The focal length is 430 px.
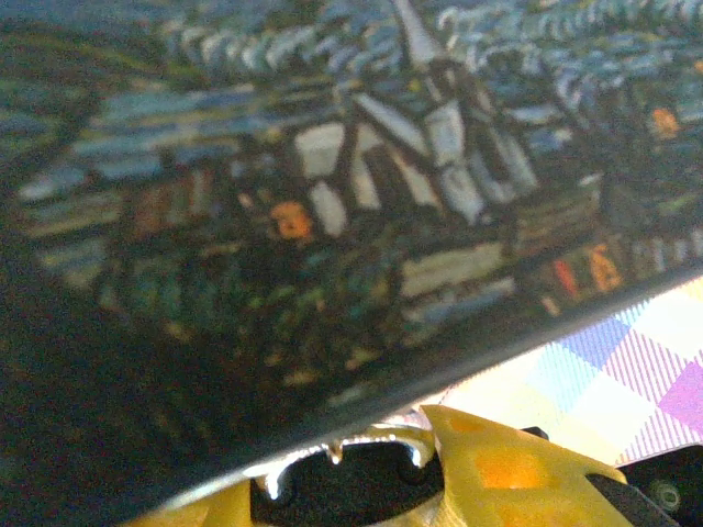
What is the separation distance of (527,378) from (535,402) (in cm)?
4.2

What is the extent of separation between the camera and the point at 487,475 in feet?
0.21

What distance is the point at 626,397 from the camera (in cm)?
67.9

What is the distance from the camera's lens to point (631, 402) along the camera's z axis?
0.68 metres

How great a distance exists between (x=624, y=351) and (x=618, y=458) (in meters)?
0.17

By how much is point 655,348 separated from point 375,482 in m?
0.80

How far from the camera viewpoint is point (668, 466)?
130 millimetres

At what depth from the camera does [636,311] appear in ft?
2.32

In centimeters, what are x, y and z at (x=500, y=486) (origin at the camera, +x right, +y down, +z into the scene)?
(2.2, 3.2, 6.1)

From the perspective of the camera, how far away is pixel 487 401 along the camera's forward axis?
2.540 feet

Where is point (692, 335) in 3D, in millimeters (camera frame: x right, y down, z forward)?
(540, 110, 663)

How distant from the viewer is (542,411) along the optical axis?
0.73m

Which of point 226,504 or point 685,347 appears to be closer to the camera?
point 226,504

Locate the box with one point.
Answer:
[331, 187]

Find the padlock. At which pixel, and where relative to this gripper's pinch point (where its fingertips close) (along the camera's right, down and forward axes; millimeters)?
(363, 490), offset (2, -3, -33)

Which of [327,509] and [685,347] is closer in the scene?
[327,509]

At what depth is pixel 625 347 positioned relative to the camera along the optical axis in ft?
2.30

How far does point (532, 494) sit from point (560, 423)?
770 mm
